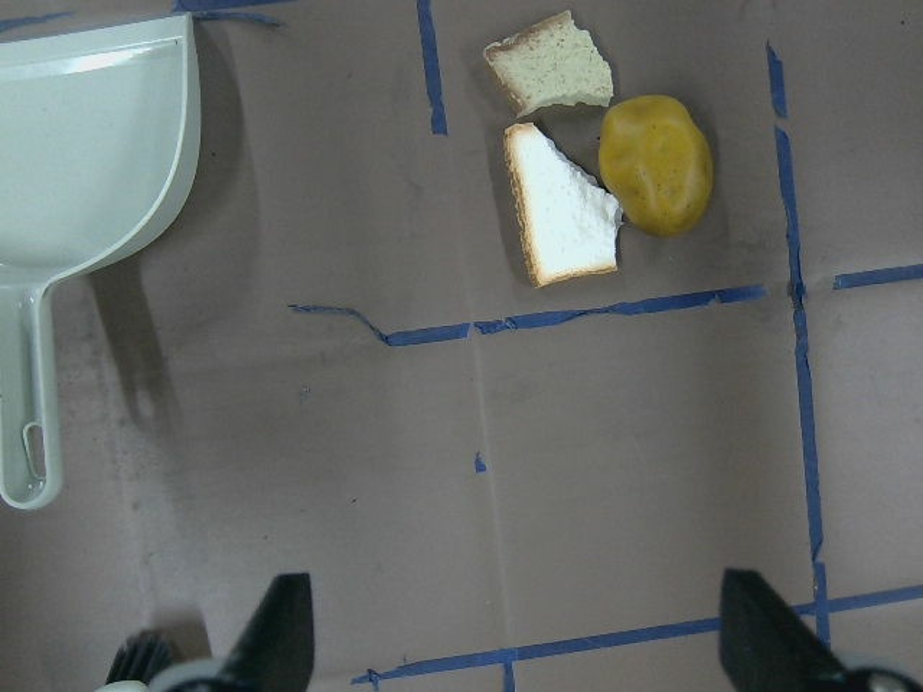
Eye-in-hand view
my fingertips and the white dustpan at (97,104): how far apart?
roughly 44 centimetres

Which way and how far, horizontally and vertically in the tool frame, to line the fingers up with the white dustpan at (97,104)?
26 centimetres left, 19 centimetres up

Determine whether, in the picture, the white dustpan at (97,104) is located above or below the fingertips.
above

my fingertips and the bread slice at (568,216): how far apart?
roughly 33 centimetres

